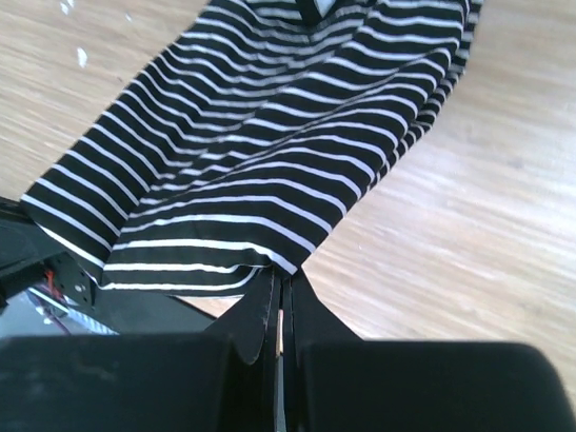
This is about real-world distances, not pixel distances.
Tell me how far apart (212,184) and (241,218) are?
3.5 centimetres

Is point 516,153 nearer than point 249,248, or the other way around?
point 249,248

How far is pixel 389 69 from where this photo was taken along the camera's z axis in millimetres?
213

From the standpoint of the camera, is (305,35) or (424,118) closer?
(424,118)

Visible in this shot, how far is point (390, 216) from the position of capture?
301 millimetres

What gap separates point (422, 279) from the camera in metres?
0.309

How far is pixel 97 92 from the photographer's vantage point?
0.381m

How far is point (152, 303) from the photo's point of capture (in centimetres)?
46.9

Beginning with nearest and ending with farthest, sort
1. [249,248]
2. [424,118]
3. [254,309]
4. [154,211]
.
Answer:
1. [254,309]
2. [249,248]
3. [154,211]
4. [424,118]

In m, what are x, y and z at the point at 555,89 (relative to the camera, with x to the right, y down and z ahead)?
(0.148, -0.070, 0.226)

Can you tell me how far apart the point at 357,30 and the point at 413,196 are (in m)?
0.118

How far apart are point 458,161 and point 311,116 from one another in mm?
116

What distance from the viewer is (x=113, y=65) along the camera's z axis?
0.360 meters

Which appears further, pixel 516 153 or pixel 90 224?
pixel 516 153

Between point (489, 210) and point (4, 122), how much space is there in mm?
502

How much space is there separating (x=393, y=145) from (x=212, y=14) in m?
0.157

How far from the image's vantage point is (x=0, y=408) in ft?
0.102

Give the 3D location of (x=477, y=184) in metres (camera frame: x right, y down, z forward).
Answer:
(0.122, -0.020, 0.264)

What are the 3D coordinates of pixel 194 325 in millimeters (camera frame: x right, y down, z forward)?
(-103, 119, 451)

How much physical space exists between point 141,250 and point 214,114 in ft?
0.324

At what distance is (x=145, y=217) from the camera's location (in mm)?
184

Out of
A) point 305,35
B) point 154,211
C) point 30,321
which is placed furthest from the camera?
point 30,321

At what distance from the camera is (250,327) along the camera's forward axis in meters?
0.083
